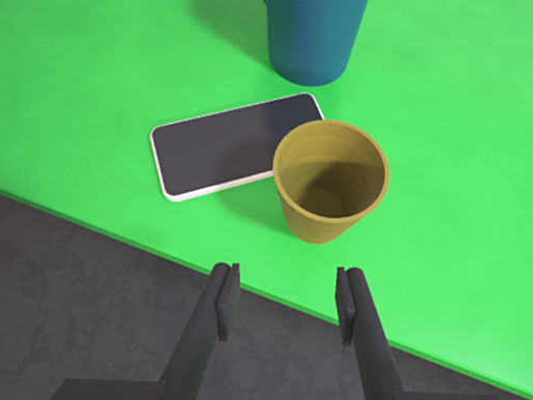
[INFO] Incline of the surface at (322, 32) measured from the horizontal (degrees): 88 deg
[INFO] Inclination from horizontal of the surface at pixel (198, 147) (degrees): 0 deg
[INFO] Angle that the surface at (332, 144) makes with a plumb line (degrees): 9 deg
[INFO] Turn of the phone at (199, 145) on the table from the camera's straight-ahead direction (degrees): 73 deg
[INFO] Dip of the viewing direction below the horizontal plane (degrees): 65 deg
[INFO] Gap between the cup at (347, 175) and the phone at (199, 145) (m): 0.02m
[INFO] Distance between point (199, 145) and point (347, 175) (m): 0.13m
